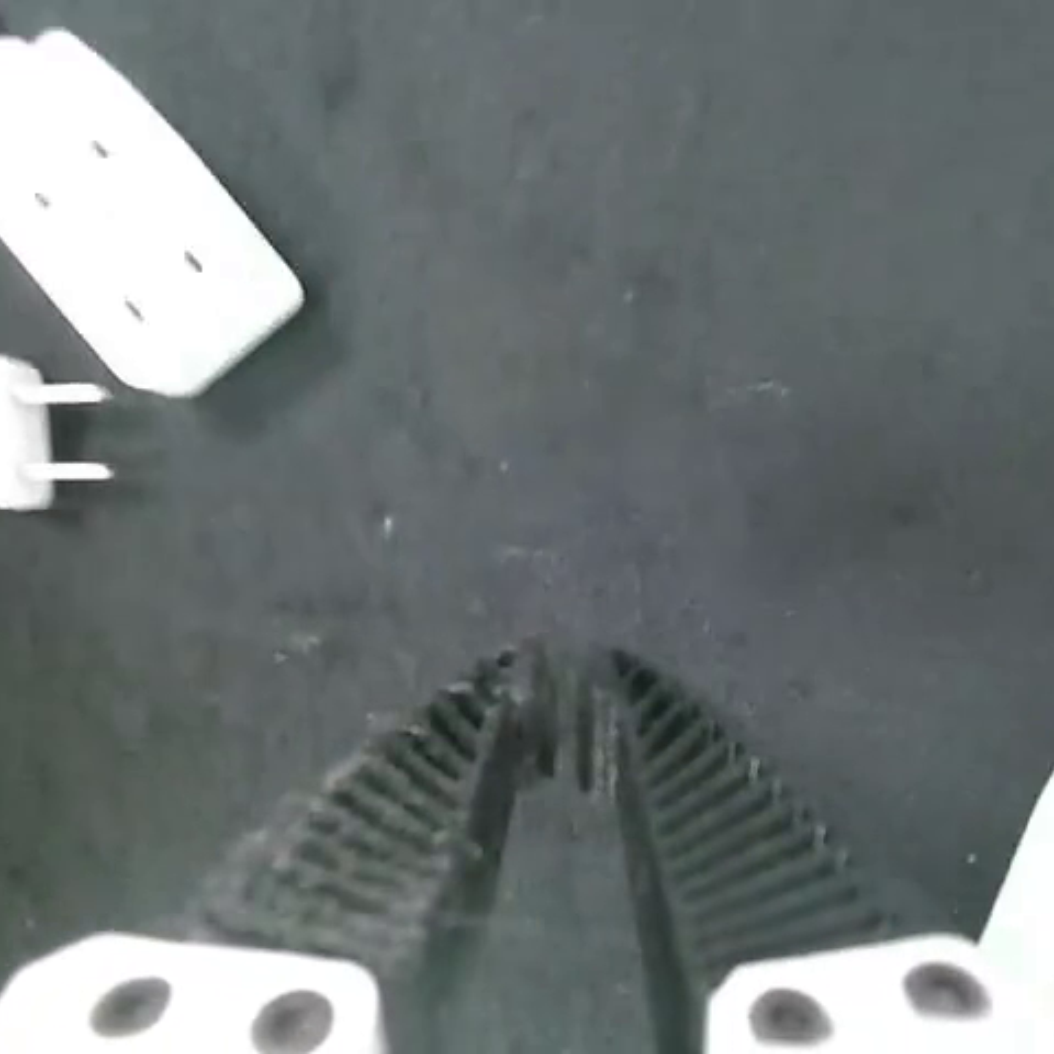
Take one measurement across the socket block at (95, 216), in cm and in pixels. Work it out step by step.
Physical span ≈ 3.3 cm
Edge pixels: (29, 271), (186, 143)
Apparent span = sqrt((186 - 29)^2 + (271 - 143)^2) = 203 px
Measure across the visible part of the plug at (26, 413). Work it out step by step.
Physical span ≈ 2.5 cm
Edge pixels: (26, 361), (26, 510)
Apparent span = 510 - 361 = 149 px
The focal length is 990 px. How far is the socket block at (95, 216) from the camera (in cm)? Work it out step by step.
Depth = focal length * physical span / apparent span = 990 * 3.3 / 203 = 16.1 cm
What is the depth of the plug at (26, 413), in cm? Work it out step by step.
Depth = focal length * physical span / apparent span = 990 * 2.5 / 149 = 16.6 cm
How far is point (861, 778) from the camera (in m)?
0.182
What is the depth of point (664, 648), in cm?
17.9
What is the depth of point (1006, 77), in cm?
16.8
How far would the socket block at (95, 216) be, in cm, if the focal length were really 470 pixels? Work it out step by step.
Depth = focal length * physical span / apparent span = 470 * 3.3 / 203 = 7.6 cm
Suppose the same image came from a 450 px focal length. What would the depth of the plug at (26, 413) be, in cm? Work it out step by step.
Depth = focal length * physical span / apparent span = 450 * 2.5 / 149 = 7.6 cm
